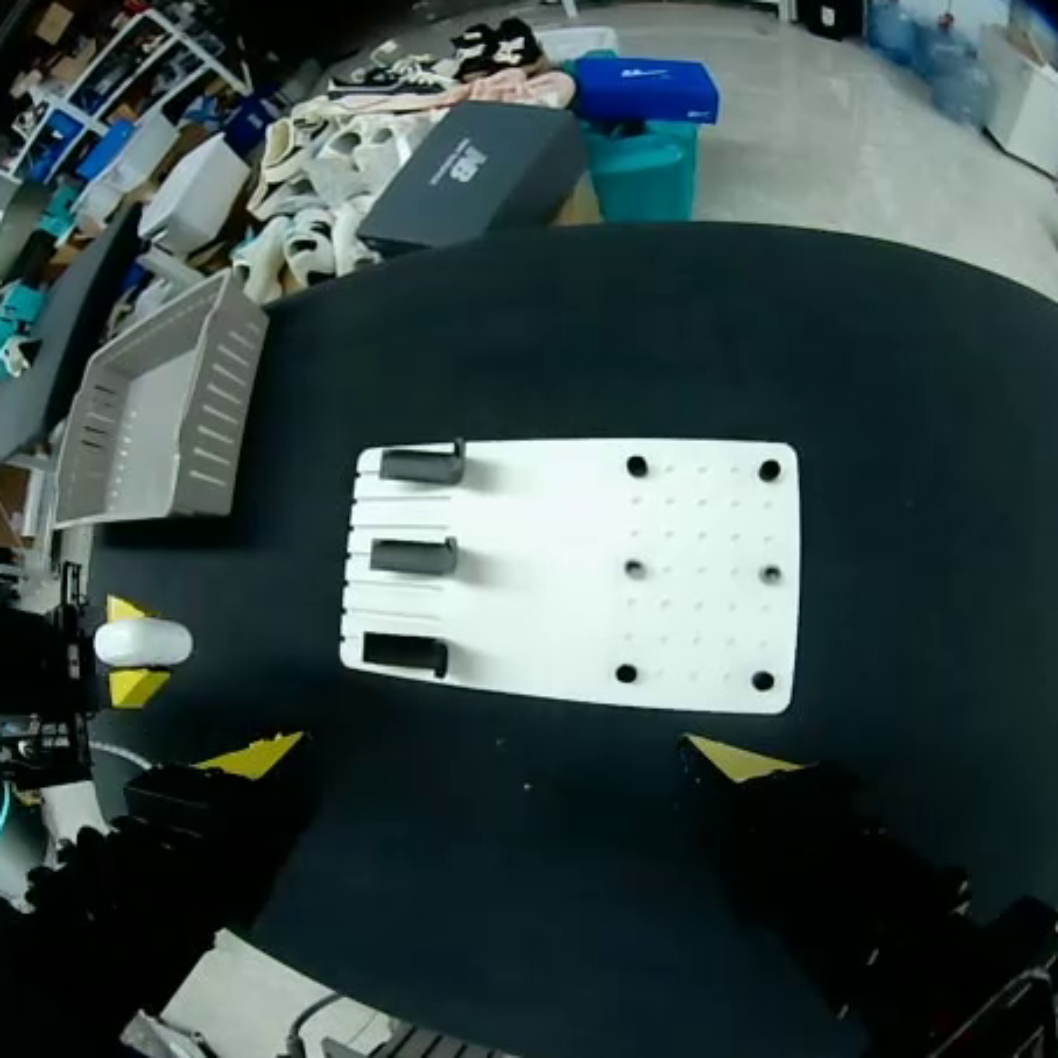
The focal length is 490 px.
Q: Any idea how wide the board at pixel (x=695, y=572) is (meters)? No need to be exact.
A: 0.16m
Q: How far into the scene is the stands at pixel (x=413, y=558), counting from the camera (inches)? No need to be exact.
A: 12in
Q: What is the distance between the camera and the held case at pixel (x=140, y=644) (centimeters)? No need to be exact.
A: 19cm
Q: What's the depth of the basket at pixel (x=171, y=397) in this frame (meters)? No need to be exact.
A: 0.48m
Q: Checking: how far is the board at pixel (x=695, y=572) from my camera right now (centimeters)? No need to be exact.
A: 27cm
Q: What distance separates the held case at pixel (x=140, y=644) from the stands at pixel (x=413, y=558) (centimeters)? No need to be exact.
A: 17cm
